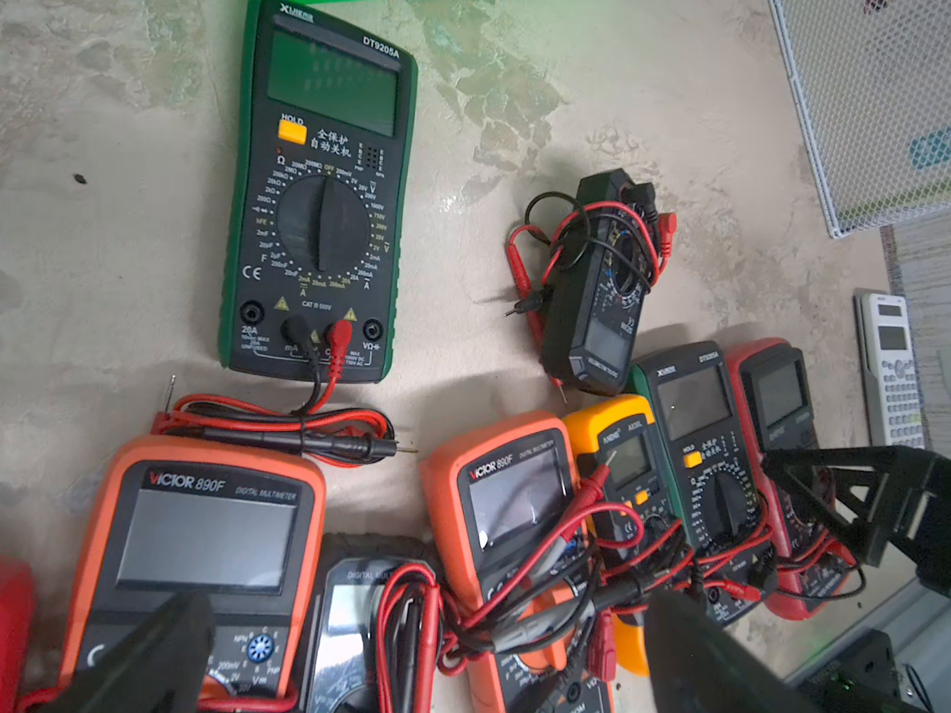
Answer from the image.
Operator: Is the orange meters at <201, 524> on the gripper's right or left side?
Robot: left
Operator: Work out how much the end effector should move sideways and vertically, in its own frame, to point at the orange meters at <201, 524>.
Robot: left by 8.5 centimeters, down by 3.8 centimeters
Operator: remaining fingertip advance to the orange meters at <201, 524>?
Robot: 6.0 centimeters
